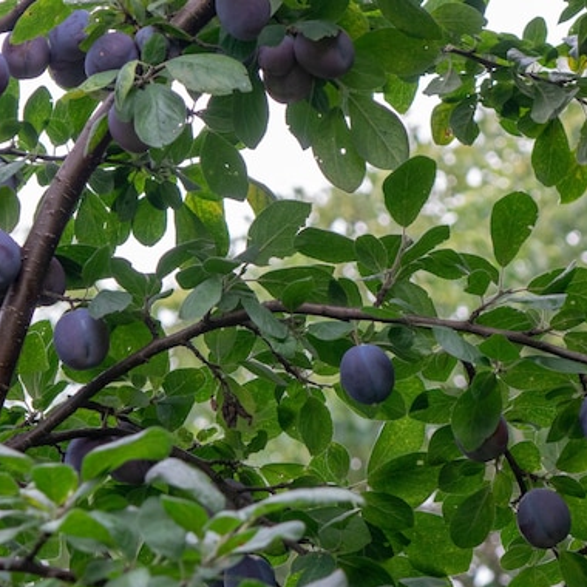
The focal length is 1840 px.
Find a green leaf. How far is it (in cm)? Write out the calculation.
Location: (127, 451)
Endpoints: (82, 467), (172, 437)
Size in pixels = sqrt((172 - 82)^2 + (467 - 437)^2) = 95 px
Actual size ≈ 5.8 cm
Distance = focal length * actual size / size in pixels = 1840 * 5.8 / 95 = 112.3 cm
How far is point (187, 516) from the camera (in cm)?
111.7
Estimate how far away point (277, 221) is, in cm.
143.6
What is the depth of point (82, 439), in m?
1.452
